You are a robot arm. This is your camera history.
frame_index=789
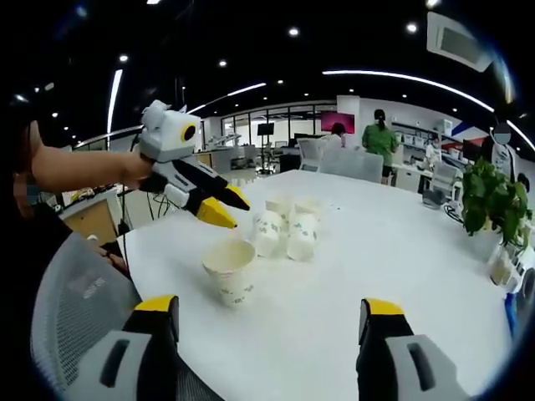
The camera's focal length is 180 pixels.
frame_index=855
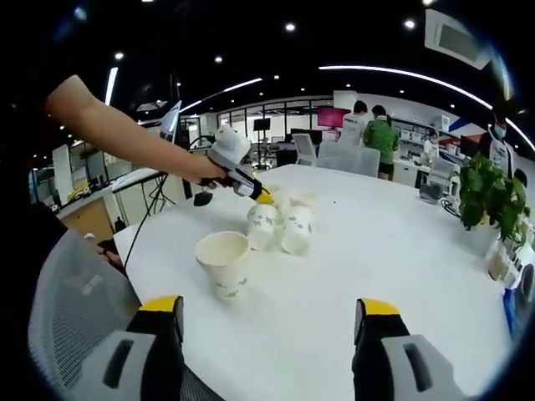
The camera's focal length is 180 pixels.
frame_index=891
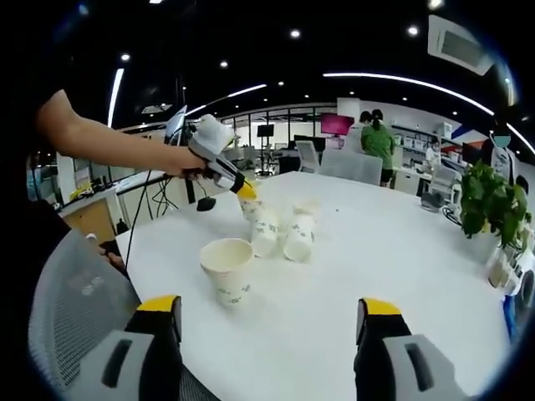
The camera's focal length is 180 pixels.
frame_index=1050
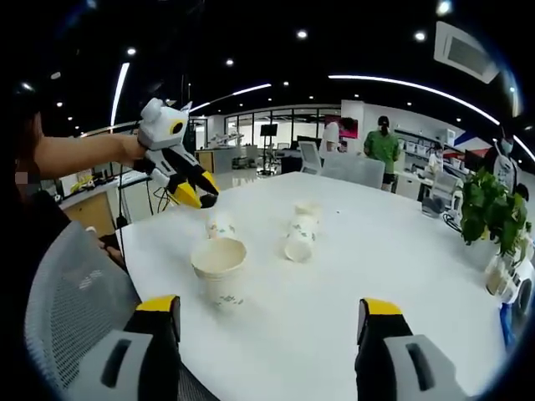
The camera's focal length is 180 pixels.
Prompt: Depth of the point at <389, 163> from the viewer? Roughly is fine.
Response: Somewhere near 1.86 meters.

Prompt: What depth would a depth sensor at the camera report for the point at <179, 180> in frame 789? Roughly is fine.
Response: Maybe 0.20 meters.

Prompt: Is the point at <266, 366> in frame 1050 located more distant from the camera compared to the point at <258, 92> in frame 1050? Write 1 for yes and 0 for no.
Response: 0

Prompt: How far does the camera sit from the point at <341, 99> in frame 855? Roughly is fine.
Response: About 4.06 meters from the camera.

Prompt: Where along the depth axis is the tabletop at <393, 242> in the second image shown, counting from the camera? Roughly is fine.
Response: It's about 0.36 meters away.

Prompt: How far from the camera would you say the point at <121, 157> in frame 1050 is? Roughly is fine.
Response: Maybe 0.23 meters.

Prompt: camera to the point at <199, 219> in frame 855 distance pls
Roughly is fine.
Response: Its depth is about 0.51 meters.

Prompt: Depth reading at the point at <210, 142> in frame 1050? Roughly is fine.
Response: Estimated at 5.09 meters.

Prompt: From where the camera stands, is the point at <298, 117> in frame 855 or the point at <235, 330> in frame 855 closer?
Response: That would be the point at <235, 330> in frame 855.

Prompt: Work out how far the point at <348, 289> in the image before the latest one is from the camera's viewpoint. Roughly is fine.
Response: I'd estimate 0.27 meters.

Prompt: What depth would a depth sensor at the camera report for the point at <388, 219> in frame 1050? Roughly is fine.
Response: Maybe 0.56 meters.

